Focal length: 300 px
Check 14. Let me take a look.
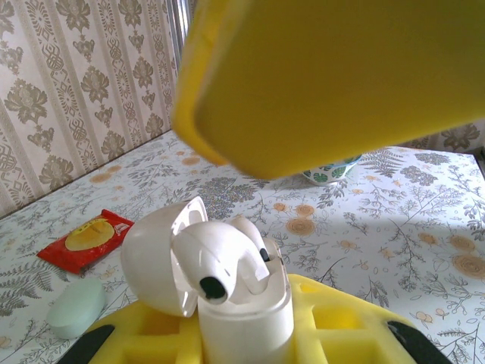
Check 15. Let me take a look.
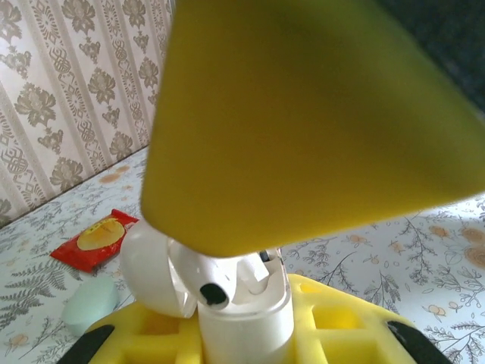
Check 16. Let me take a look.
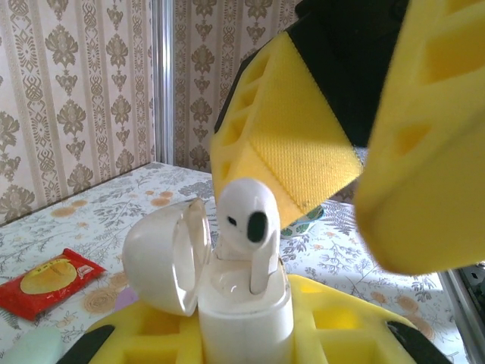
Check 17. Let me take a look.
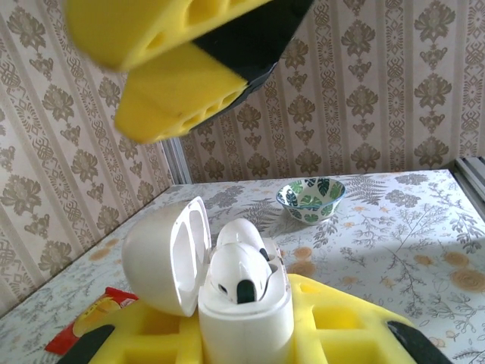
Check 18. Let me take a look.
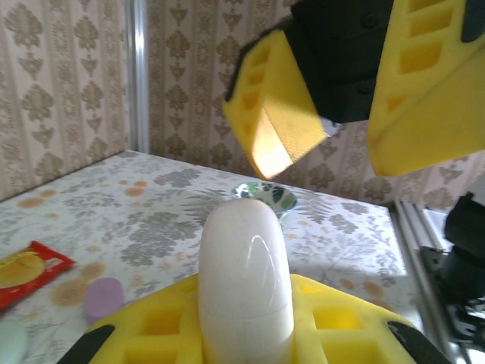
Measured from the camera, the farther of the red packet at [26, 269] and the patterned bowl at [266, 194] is the patterned bowl.
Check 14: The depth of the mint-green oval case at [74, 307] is 29 centimetres.
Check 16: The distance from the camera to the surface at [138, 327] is 6 centimetres.
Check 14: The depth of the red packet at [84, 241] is 38 centimetres.
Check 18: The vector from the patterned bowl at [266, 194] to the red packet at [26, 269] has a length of 40 centimetres.
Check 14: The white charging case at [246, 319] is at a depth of 5 centimetres.
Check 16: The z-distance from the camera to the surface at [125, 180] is 72 centimetres.
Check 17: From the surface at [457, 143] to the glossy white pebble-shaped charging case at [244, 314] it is 76 centimetres.
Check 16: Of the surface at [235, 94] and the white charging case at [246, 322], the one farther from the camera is the surface at [235, 94].
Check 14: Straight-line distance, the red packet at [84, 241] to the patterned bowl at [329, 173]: 37 centimetres.
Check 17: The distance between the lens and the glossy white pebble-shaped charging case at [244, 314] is 5 centimetres.
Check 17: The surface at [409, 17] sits 58 centimetres from the camera.
